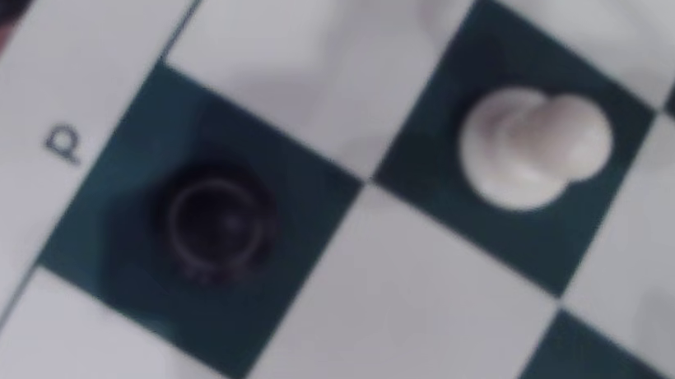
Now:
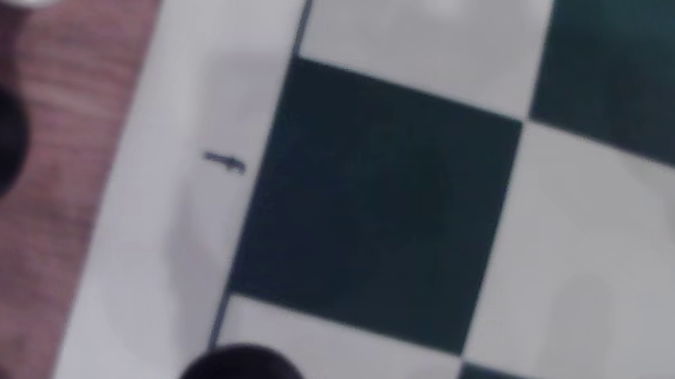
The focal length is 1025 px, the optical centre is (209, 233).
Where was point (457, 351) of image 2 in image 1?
out of view
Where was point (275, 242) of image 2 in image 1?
out of view
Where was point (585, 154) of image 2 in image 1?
out of view
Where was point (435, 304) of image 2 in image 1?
out of view
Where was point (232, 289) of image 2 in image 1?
out of view
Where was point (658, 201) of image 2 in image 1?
out of view
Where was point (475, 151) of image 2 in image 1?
out of view
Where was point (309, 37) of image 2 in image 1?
out of view
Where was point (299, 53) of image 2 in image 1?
out of view
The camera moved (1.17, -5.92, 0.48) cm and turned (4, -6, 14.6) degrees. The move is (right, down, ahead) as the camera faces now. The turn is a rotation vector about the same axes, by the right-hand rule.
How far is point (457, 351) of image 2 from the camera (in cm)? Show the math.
Match in image 1: out of view, so can't triangulate
Depth ≈ 15.0 cm
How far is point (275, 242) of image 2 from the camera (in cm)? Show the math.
Match in image 1: out of view, so can't triangulate
Depth ≈ 15.3 cm
